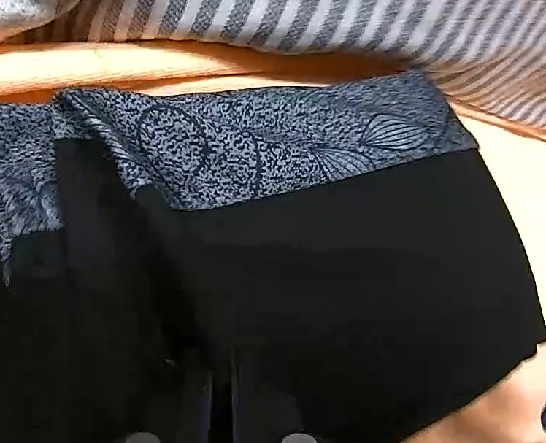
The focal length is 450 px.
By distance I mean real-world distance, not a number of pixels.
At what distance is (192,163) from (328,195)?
0.055 meters

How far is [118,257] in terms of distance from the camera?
145 millimetres

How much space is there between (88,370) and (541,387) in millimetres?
246

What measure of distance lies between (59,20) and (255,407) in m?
0.168

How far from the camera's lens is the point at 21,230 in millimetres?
147

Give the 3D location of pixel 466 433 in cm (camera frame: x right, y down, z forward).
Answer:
(9.7, 10.0, 18.7)

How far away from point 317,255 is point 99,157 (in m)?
0.089

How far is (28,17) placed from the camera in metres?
0.135

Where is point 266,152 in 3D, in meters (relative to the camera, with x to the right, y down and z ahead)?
(-0.002, -0.027, 0.172)

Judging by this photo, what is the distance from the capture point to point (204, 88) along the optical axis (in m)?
0.207

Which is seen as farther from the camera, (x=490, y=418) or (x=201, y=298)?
(x=490, y=418)

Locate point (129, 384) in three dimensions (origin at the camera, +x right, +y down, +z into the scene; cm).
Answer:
(-4.4, 5.0, 12.8)

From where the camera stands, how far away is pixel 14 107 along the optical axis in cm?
16.1

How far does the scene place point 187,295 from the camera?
142 millimetres

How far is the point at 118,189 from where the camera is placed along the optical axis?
15.2 centimetres

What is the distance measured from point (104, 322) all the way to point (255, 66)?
0.143 meters

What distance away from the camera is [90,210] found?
14.9 centimetres

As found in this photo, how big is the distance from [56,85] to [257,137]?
0.090 metres

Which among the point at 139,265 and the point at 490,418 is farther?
the point at 490,418

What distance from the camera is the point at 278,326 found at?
15.0 cm
